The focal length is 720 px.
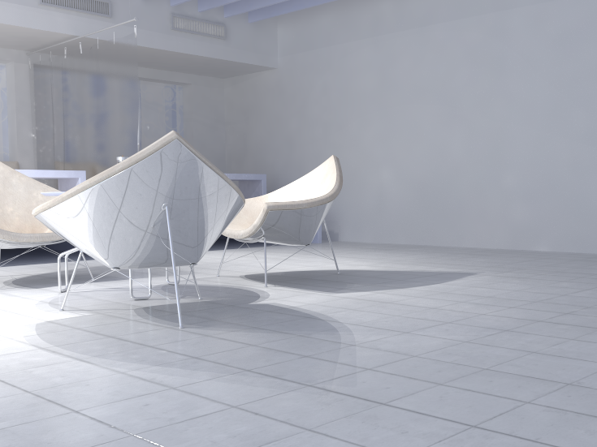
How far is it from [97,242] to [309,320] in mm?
908

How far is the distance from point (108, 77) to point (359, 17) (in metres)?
2.79

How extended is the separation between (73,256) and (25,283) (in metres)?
1.95

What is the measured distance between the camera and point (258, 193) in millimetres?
8153

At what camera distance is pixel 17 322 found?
2.94 m

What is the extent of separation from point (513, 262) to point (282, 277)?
187 cm

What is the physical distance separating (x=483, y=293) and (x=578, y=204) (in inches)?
111

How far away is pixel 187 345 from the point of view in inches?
96.2

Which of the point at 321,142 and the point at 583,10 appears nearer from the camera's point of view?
the point at 583,10

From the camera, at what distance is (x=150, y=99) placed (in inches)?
343

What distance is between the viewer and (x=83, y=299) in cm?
358

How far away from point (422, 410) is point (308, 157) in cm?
668

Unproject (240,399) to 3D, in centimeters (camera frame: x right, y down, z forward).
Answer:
(-15, 44, 178)

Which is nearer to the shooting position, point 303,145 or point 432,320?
point 432,320

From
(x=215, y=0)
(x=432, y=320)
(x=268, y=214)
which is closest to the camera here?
(x=432, y=320)

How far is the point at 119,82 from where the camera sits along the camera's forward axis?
6200 millimetres

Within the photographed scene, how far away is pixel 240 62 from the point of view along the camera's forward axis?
8.13 metres

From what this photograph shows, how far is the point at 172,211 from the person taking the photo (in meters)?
2.90

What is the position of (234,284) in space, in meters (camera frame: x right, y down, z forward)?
(-0.37, 0.35, 4.13)

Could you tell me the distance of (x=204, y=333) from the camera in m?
2.65

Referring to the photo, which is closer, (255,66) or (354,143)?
(354,143)

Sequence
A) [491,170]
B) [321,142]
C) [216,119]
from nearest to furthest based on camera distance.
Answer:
[491,170] → [321,142] → [216,119]

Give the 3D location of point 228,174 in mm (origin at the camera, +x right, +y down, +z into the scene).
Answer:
(-748, -521, 7756)
